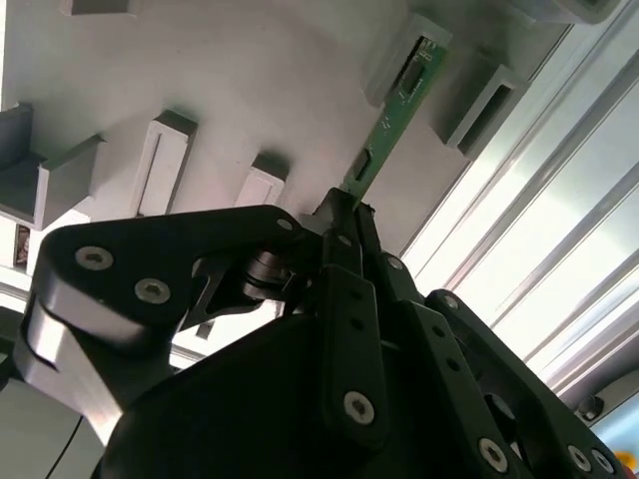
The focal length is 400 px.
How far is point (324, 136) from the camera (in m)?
0.182
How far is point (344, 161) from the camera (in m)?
0.188
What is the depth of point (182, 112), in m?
0.179
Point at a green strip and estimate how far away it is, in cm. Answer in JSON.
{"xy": [402, 104], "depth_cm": 15.4}
